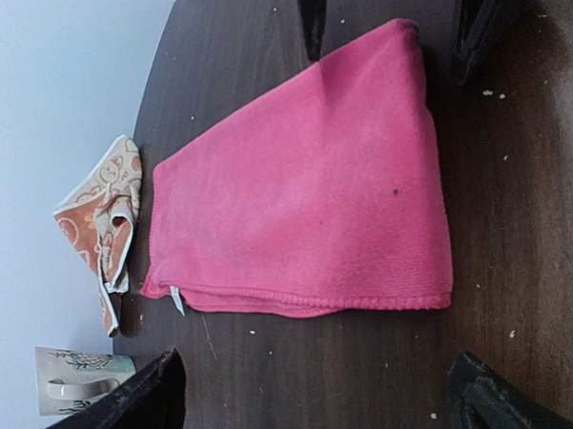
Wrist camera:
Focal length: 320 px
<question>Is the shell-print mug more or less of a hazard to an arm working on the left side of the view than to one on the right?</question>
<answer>more</answer>
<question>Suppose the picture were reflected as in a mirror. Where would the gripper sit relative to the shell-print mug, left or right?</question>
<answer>left</answer>
